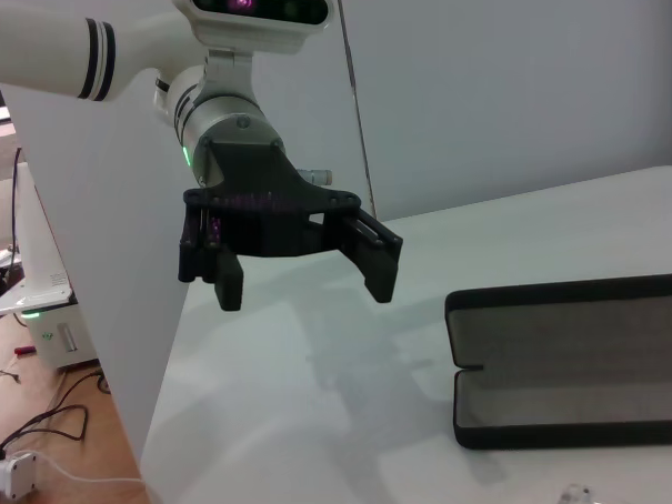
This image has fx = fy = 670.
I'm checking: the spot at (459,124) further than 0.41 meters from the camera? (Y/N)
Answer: Y
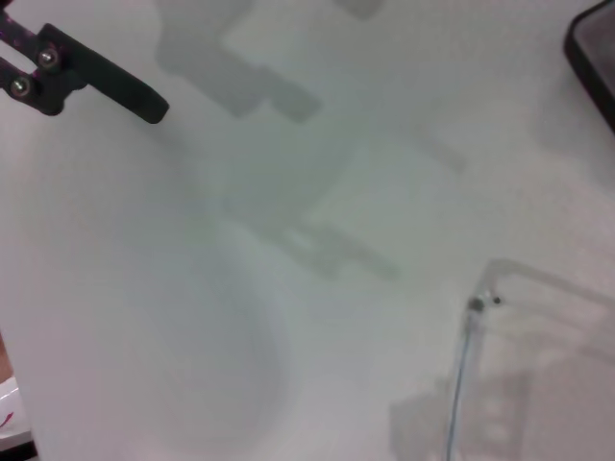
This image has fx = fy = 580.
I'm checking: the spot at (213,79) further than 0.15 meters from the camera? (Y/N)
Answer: Y
